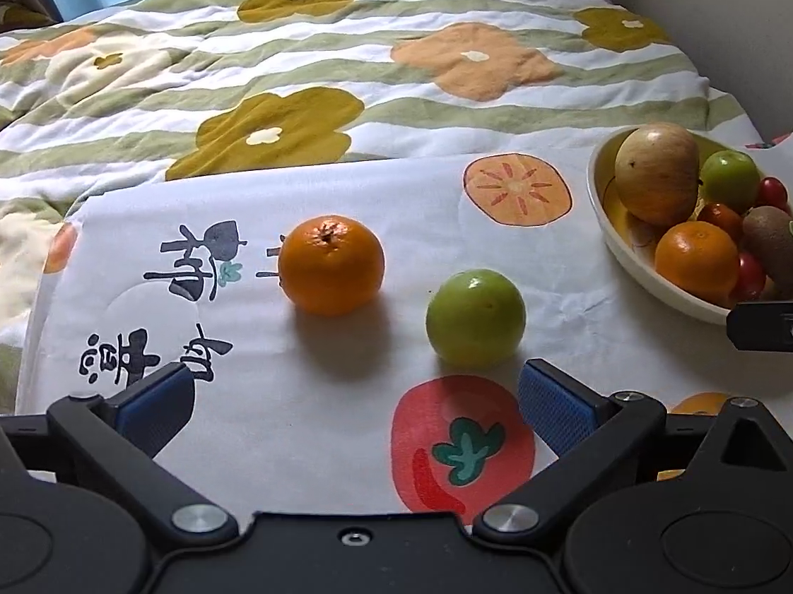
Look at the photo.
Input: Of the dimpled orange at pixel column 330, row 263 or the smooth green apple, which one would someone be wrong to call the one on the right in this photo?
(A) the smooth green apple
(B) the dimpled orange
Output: B
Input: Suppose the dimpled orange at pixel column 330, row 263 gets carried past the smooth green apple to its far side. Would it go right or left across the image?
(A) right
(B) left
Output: A
